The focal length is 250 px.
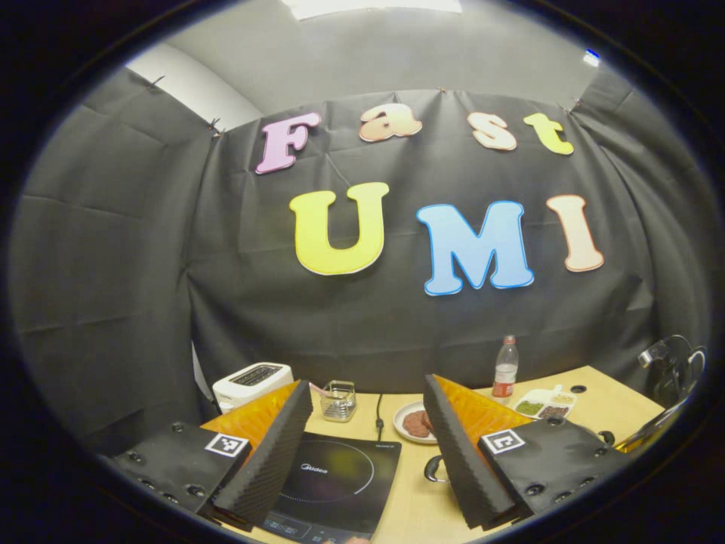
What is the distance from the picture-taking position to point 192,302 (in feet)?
2.780

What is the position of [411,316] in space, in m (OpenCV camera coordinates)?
(0.154, 0.161, 0.738)

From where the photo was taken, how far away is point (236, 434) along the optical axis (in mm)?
71

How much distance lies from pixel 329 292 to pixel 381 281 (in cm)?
17.4

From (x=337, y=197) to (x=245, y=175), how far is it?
1.653 feet

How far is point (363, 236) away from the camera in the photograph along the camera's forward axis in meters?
0.793

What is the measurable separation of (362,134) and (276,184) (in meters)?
0.433

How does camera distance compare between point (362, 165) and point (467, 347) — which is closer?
point (467, 347)

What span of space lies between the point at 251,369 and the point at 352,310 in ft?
1.248

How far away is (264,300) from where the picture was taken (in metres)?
0.824

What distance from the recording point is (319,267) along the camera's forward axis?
31.79 inches

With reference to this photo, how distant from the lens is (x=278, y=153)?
93.3cm

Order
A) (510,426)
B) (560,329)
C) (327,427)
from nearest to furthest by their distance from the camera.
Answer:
(510,426)
(327,427)
(560,329)

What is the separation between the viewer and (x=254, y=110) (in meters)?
2.015

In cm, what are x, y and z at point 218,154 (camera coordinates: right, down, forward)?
(-79.3, -74.3, 101.4)

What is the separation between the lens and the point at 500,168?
2.401ft

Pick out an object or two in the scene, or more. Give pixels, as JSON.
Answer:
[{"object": "induction cooktop", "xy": [338, 483]}, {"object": "wooden table", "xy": [422, 506]}]

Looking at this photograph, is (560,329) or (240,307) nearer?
(560,329)
